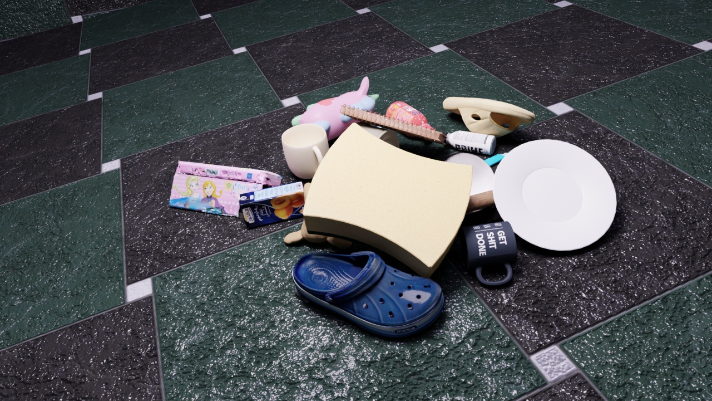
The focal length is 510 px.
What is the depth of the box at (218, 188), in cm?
111.4
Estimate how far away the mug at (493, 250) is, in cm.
83.7
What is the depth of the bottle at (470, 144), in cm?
111.9
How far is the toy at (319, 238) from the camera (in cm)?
95.2
